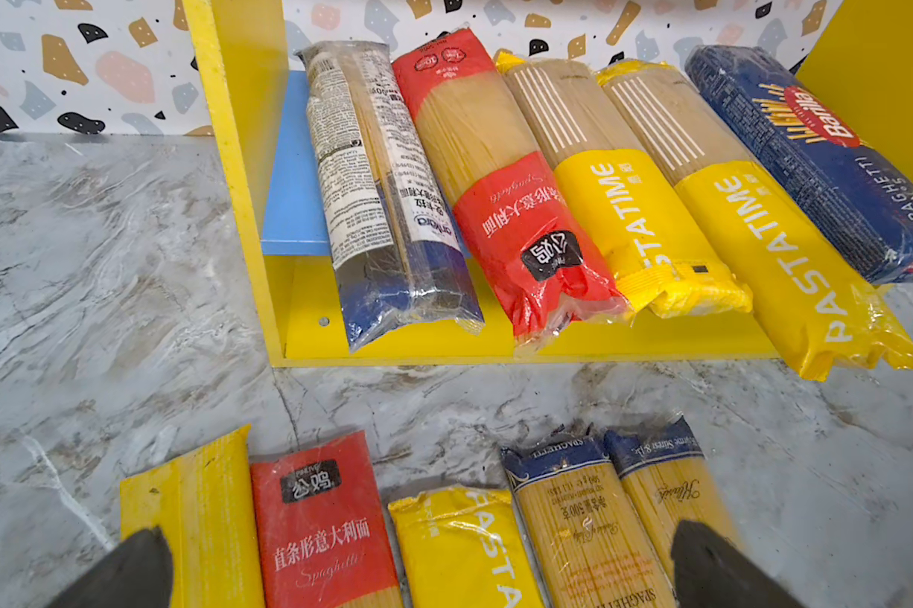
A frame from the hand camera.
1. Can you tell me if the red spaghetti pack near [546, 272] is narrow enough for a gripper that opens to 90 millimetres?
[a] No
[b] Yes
b
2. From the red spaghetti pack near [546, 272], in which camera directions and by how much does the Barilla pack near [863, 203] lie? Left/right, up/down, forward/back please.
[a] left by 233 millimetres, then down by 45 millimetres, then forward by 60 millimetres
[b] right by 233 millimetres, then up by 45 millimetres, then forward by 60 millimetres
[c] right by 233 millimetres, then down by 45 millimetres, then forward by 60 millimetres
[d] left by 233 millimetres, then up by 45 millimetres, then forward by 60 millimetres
b
